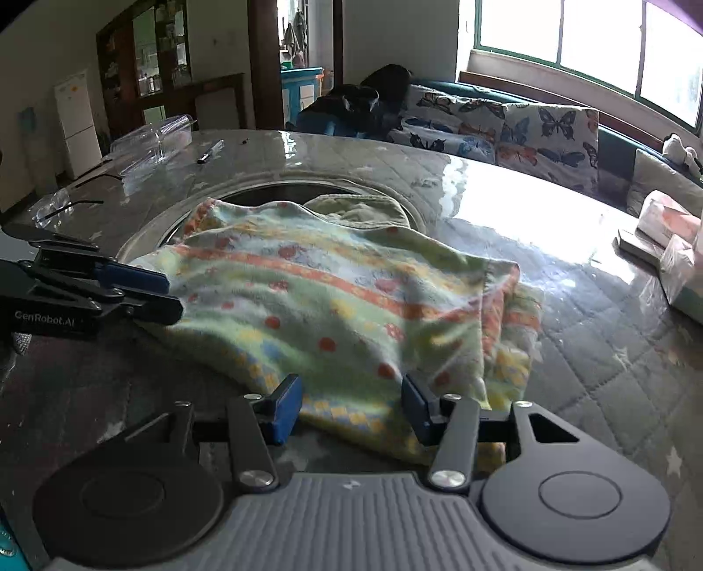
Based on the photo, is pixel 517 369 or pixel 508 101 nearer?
pixel 517 369

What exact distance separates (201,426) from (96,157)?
187.63 inches

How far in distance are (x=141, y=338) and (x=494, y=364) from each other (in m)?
0.224

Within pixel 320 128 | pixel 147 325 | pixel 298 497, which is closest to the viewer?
pixel 298 497

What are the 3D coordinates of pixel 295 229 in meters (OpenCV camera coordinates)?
(-0.045, -0.060, 0.256)

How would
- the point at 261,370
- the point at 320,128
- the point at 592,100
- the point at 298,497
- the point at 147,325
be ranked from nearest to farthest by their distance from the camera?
1. the point at 298,497
2. the point at 261,370
3. the point at 147,325
4. the point at 320,128
5. the point at 592,100

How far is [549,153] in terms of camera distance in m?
1.361

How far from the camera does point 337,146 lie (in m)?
0.494

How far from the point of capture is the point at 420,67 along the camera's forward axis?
1615mm

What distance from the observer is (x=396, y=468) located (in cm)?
13.5

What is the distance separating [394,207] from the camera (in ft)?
0.983

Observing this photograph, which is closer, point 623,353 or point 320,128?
point 623,353

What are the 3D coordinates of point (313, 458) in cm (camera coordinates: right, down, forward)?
(-1.8, 7.1, 13.9)

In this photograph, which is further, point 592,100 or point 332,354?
point 592,100

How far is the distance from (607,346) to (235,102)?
3028 mm

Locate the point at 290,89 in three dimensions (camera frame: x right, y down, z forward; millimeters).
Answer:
(-646, -2235, 2811)

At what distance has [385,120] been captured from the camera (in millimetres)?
1645

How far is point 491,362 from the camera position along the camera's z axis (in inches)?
6.57

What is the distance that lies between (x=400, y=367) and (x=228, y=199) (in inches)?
11.60

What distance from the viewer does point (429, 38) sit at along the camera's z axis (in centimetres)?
146.9

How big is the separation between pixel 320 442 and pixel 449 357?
8.0 cm

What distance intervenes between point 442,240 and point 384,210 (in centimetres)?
6.6

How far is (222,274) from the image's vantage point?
0.713 ft
